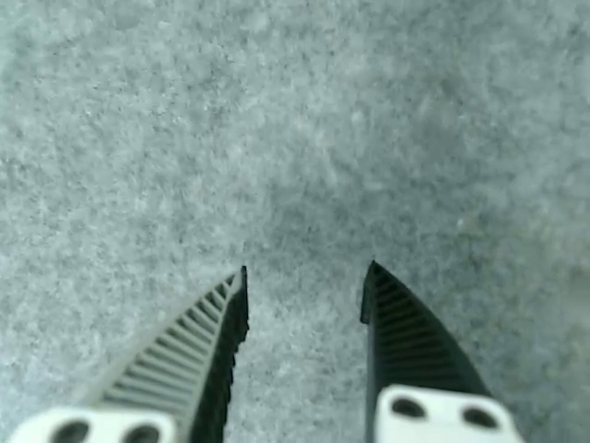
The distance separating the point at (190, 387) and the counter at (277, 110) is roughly 9cm.
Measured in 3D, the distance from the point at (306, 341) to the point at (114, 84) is 11cm.
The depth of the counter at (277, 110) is 14cm.
